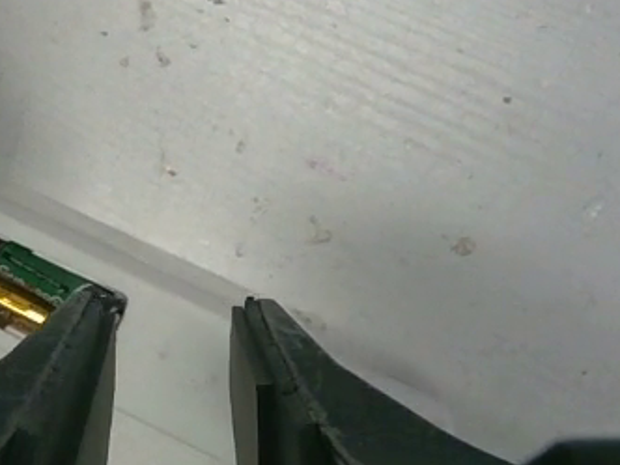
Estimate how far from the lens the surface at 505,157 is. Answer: 21.7 centimetres.
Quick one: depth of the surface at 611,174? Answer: 21.5 centimetres.
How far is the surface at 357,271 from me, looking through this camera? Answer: 22.2 centimetres.
